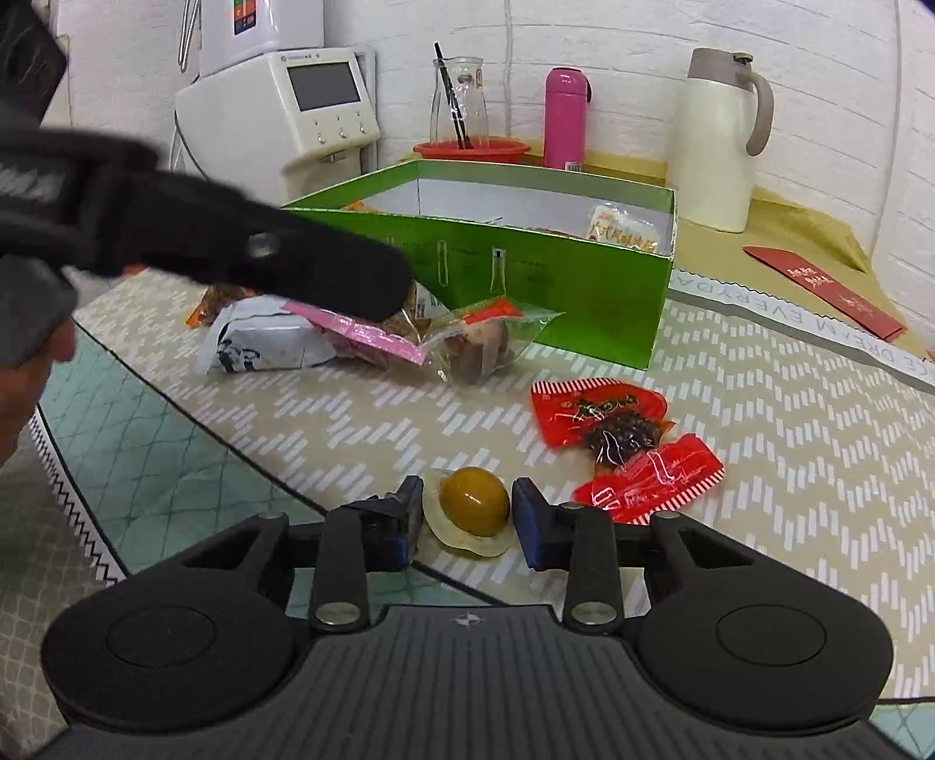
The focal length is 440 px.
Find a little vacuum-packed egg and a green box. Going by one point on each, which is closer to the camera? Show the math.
Little vacuum-packed egg: pixel (472, 494), depth: about 14.4 cm
Green box: pixel (602, 307), depth: about 22.8 cm
Depths: 14.4 < 22.8
Answer: little vacuum-packed egg
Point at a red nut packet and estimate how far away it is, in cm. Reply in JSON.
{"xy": [570, 407], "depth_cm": 20.3}
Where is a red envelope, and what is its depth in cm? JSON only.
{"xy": [787, 262], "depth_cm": 41.0}
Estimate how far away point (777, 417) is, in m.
0.203
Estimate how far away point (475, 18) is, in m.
0.581
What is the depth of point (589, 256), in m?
0.214
